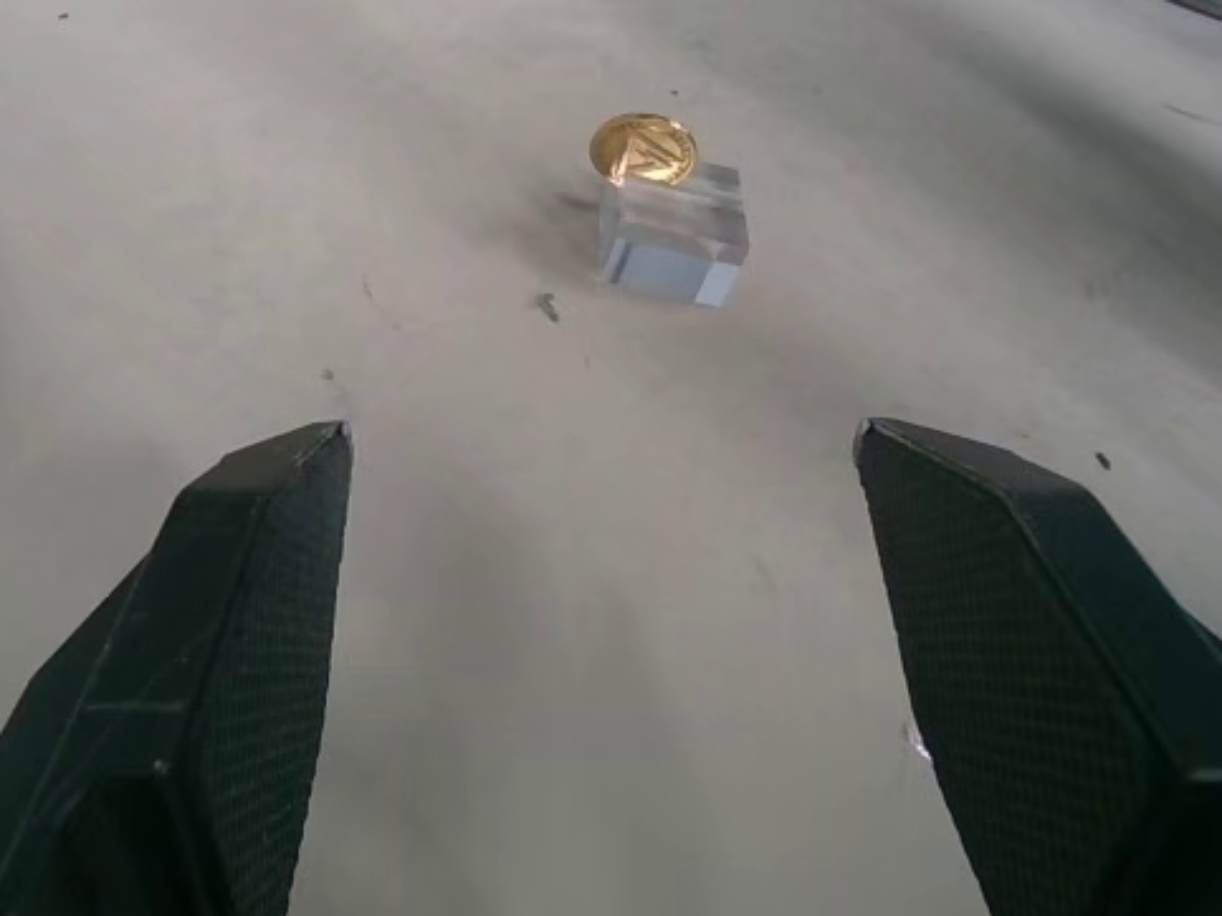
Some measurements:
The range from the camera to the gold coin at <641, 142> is 22 centimeters.
